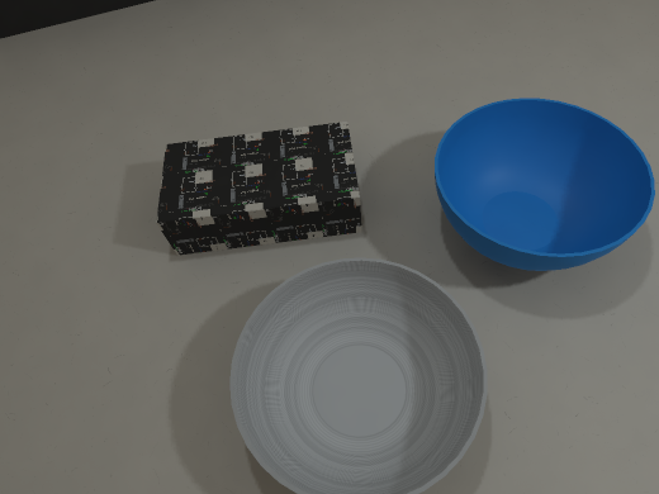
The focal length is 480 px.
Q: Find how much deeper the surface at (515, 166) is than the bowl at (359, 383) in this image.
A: Approx. 10.4 cm
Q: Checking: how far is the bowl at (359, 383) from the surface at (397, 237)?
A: Approx. 16.2 cm
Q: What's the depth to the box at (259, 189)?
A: Approx. 48.0 cm
